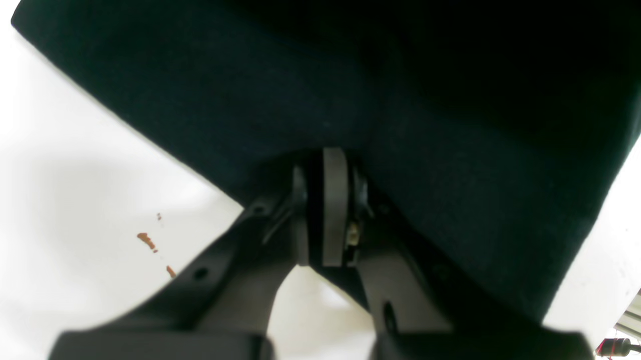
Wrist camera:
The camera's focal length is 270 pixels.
(1) Is distance camera to pixel [489, 151] smaller than 73 mm?
Solution: no
(2) Quick sanity check: pixel [42, 130] more than 200 mm out from the camera?
Solution: no
(3) Has pixel [328, 198] got more than 120 mm of space between it and the camera?
Solution: no
(4) please estimate depth for pixel [27, 134]
(Unit: mm)
Solution: Estimated at 99 mm.
(5) How far apart are pixel [489, 151] and pixel [27, 134] in real space, point to point in mm?
Solution: About 183 mm apart.
(6) What's the range from the camera to pixel [43, 242] in mm?
Solution: Approximately 103 mm.
(7) Estimate the camera's range to pixel [503, 233]. (Unit: mm)
Solution: Looks like 120 mm.
(8) What distance separates pixel [428, 102] from the camera in mm?
Solution: Roughly 115 mm from the viewpoint.
